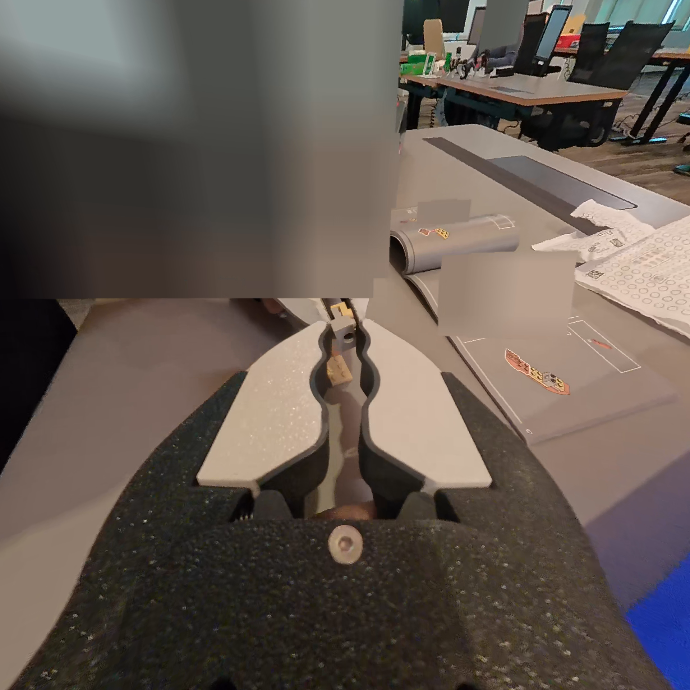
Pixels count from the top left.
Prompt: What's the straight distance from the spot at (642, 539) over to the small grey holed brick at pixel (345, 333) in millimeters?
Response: 185

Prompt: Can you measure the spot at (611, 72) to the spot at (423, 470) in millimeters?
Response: 3465

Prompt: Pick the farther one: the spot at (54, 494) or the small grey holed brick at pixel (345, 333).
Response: spot at (54, 494)

